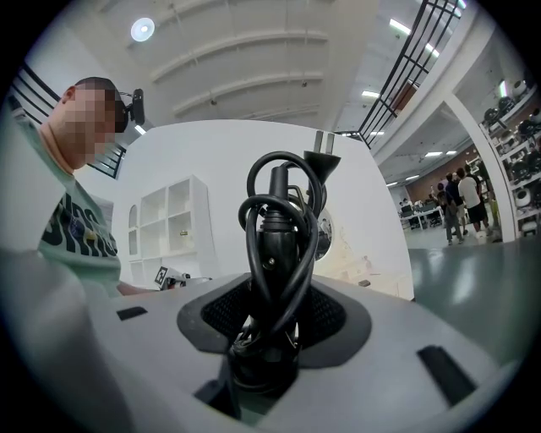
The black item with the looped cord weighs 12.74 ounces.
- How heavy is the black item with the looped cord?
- It weighs 12.74 ounces.
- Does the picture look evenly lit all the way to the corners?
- No, the room is brightly lit, but the corners of the wide-angle view fade to black.
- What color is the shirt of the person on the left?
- Light green
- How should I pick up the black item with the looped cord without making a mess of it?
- Grip its solid body gently and keep the loops together so the cord doesn't snag or unravel.
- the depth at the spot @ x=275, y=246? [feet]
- 0.3 feet
